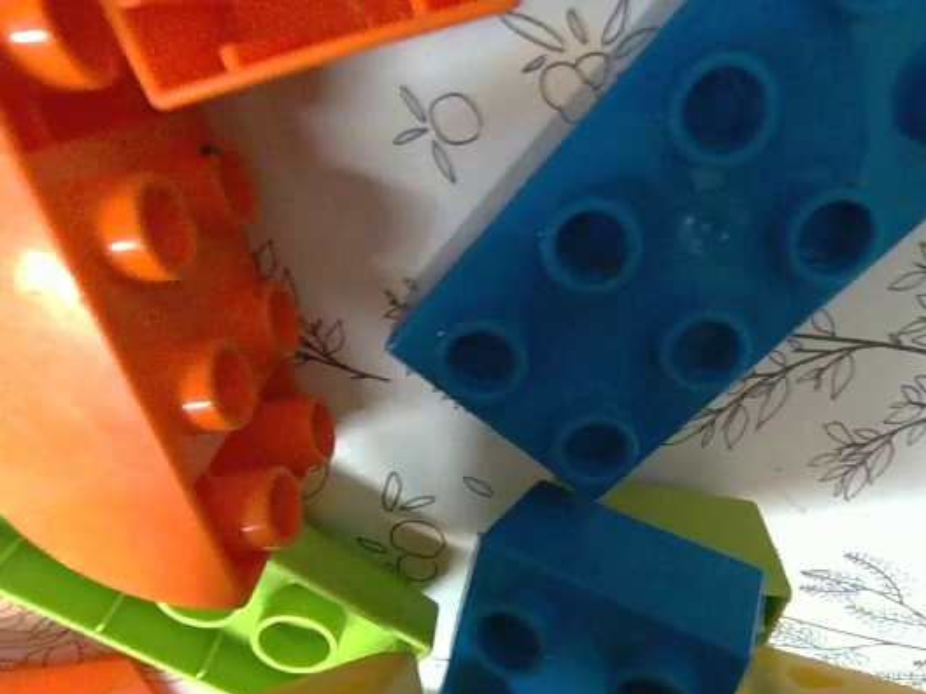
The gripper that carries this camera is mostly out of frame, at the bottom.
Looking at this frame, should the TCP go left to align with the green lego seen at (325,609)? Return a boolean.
true
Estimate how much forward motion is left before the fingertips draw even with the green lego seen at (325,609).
0.6 in
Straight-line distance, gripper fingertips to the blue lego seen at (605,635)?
1.0 in
